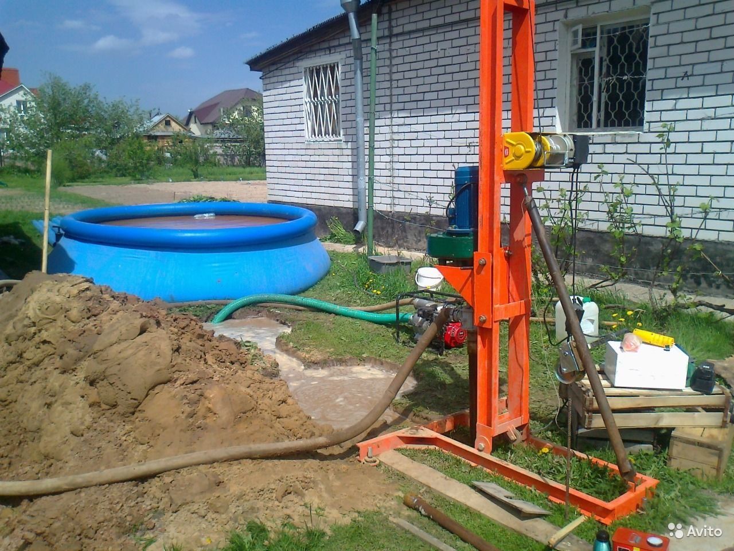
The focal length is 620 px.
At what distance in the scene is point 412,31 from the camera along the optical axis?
977cm

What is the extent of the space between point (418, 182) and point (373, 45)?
2.20 m

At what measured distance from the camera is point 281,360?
559 centimetres

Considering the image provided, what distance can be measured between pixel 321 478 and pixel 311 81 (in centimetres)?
988

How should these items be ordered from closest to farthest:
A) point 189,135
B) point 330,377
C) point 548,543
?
point 548,543 → point 330,377 → point 189,135

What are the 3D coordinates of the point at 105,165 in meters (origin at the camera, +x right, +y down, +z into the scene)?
(-13.52, -5.69, 32.34)

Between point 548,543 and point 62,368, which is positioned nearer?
point 548,543

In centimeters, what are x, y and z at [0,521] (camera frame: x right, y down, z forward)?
(-181, 121, 309)

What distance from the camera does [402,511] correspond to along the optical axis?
3.12m

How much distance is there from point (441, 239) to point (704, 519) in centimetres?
189

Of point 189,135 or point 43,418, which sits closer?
point 43,418

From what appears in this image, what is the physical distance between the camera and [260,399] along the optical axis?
387 centimetres

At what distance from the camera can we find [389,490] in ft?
10.9

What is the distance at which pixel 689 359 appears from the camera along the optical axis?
146 inches

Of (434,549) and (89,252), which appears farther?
(89,252)

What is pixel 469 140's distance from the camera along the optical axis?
29.8 ft

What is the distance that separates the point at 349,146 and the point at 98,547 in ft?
29.7

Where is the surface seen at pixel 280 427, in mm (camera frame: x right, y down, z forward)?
(-518, 911, 3752)

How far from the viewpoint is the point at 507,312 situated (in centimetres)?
342

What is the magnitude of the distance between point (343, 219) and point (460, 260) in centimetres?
810

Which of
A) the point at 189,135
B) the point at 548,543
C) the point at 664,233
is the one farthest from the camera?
the point at 189,135

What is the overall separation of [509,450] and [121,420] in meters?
2.23

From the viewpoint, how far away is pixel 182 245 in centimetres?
721
